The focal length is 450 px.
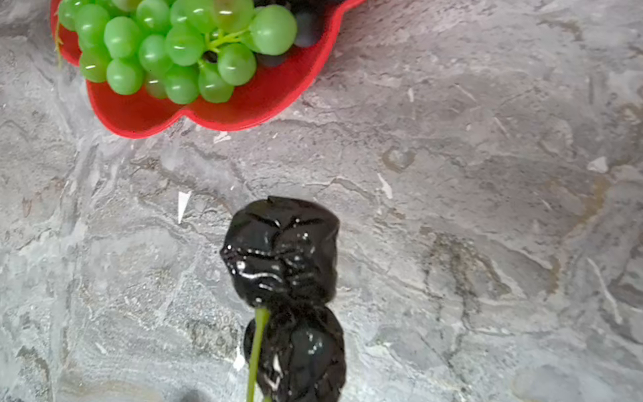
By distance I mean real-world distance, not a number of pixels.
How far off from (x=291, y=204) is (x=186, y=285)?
6.64 inches

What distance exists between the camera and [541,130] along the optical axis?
20.2cm

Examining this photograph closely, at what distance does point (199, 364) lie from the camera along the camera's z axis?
0.25 meters

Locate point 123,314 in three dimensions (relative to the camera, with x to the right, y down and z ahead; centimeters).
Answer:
(-13.2, 7.1, 27.9)

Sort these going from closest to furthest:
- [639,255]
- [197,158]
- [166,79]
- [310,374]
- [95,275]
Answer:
[310,374] < [639,255] < [166,79] < [197,158] < [95,275]

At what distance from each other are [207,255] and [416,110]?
0.446 feet

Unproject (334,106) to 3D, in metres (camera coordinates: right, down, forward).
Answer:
(0.004, -0.046, 0.237)

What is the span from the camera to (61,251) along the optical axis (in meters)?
0.31

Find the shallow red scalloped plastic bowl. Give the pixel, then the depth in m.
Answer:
(254,113), 0.198 m

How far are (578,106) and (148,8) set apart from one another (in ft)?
0.62

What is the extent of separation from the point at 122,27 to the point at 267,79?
0.247 feet

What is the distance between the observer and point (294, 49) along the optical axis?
22.7cm

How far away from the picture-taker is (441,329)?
0.680ft

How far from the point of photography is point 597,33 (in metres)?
0.20

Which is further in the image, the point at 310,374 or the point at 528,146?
the point at 528,146

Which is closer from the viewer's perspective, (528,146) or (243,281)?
(243,281)

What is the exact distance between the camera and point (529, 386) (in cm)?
19.4

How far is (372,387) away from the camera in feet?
0.71
